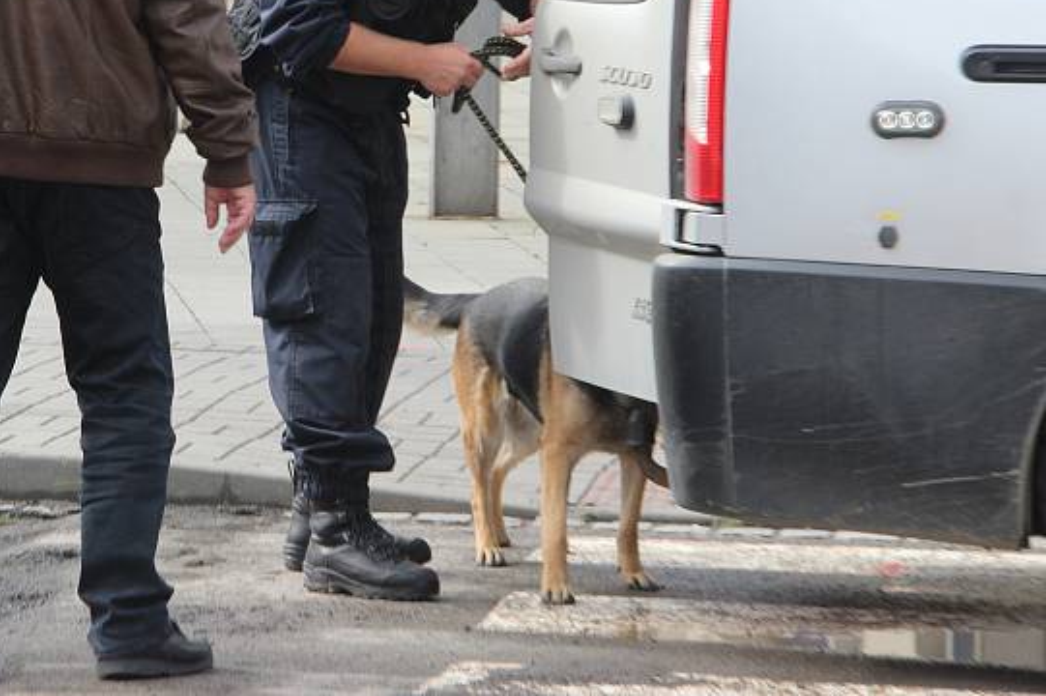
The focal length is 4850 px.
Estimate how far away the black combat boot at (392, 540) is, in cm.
1092.2
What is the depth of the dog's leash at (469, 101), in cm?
1089.8
